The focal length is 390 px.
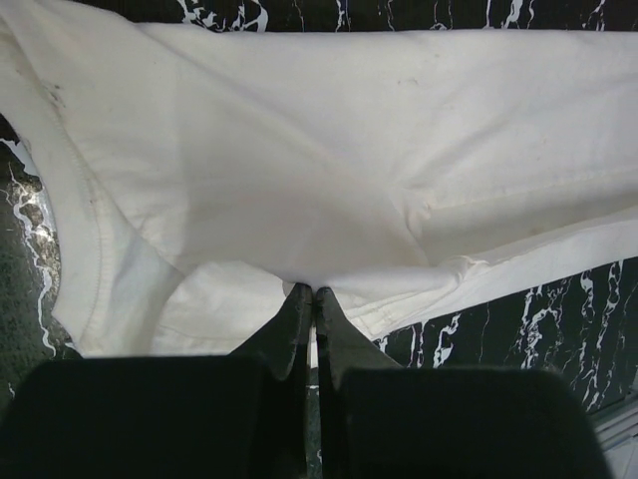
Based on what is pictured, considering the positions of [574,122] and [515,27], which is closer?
[515,27]

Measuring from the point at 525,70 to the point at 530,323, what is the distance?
277 millimetres

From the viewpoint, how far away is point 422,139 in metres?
0.307

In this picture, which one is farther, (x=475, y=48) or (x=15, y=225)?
(x=475, y=48)

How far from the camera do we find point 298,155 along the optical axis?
270mm

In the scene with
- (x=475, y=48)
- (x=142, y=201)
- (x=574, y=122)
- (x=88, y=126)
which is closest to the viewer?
(x=88, y=126)

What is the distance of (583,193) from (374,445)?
0.477 meters

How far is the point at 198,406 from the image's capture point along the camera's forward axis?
31 millimetres

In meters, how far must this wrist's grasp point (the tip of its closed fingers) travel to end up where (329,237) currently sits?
0.147

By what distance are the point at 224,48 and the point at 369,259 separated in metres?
0.180

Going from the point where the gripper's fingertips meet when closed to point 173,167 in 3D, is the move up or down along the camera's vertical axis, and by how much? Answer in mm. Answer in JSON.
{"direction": "up", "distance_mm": 66}

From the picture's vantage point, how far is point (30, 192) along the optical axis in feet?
0.711

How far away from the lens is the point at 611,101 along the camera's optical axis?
0.385 m

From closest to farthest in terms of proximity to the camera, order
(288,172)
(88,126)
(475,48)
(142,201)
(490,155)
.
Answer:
(88,126) → (142,201) → (288,172) → (475,48) → (490,155)

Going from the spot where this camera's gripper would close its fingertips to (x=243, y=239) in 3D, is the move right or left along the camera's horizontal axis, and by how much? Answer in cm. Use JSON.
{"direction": "left", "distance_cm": 5.1}

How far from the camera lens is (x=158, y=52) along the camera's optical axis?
0.705 feet

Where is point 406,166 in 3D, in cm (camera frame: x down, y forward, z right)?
(-6.1, 30.8, 6.8)

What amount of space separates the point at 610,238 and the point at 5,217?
0.561 metres

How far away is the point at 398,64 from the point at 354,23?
0.142ft

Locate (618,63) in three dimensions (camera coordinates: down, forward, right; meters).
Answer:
(-0.174, 0.372, 0.288)

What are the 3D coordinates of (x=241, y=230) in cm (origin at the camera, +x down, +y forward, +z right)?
(-0.9, 26.6, -5.4)

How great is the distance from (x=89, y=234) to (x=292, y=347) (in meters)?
0.192

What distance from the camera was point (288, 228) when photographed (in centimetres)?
28.0

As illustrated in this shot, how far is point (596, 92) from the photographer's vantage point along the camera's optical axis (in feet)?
1.222

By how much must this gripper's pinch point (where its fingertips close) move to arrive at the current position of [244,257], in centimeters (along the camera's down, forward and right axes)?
(-0.9, 12.2, -5.1)

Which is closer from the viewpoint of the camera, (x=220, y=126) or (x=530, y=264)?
(x=220, y=126)

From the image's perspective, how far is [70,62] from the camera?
0.197m
